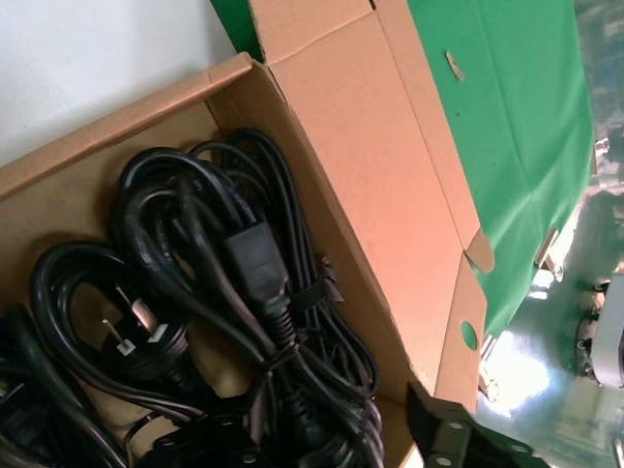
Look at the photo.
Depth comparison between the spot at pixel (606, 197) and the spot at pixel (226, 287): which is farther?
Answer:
spot at pixel (606, 197)
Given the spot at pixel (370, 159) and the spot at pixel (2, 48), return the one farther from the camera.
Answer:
spot at pixel (370, 159)
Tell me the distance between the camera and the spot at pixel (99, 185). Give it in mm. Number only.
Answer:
184
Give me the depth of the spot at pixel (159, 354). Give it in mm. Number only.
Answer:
159
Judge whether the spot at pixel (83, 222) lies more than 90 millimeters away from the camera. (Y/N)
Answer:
Y
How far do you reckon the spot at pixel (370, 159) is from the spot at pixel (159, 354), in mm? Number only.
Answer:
165
